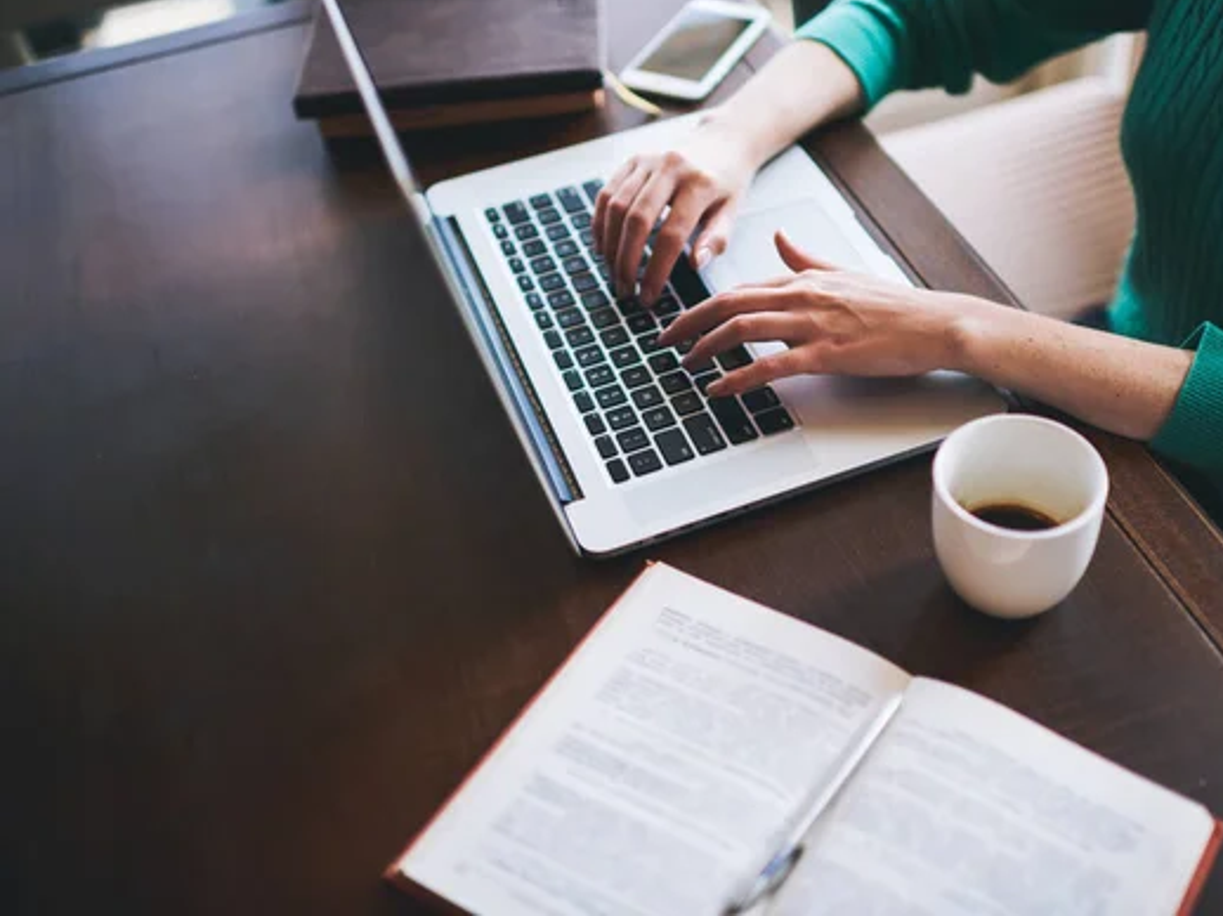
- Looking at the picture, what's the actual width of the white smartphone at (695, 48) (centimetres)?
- 5.9 centimetres.
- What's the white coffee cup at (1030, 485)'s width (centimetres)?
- 8.4 centimetres.
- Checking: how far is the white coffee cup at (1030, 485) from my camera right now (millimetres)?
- 956 millimetres.
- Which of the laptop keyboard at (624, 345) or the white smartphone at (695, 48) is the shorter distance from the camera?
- The laptop keyboard.
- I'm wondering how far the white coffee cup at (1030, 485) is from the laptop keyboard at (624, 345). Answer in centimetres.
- 27.3 centimetres.
